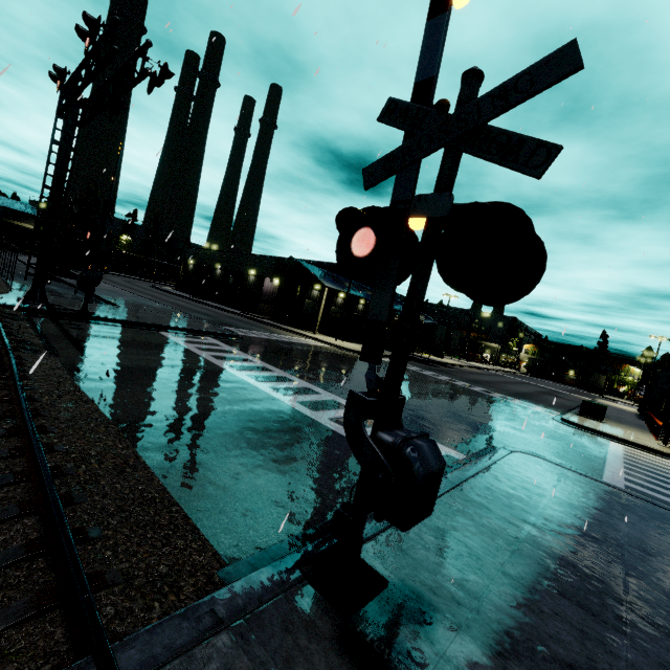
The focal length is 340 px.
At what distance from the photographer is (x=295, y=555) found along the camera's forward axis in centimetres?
360

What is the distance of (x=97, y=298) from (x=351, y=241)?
2525 centimetres

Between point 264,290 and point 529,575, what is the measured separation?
138 feet

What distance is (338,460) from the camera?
273 inches

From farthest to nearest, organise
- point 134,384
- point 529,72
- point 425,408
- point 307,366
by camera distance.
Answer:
point 307,366 > point 425,408 > point 134,384 > point 529,72

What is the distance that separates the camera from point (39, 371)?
7.49m

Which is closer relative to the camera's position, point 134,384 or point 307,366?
point 134,384

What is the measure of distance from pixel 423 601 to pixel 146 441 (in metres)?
4.86

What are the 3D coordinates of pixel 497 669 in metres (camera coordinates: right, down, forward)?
(1.41, 2.89, 2.89)

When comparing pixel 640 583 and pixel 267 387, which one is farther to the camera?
pixel 267 387

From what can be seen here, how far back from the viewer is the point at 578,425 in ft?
61.2

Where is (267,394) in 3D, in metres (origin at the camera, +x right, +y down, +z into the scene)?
(-2.10, 1.84, 10.41)

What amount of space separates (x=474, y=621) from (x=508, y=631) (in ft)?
1.09

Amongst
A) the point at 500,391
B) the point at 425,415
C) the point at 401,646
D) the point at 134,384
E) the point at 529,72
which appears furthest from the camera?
the point at 500,391

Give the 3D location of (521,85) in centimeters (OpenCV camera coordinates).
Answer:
(151, -202, 271)

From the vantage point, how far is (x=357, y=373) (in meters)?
19.0

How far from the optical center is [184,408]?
7625 millimetres

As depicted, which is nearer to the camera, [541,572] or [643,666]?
[643,666]

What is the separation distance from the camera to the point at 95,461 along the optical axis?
4.67 meters

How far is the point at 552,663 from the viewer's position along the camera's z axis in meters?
3.09

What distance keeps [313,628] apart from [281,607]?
33 cm

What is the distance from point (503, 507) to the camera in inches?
238

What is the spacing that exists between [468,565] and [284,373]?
10.7 meters
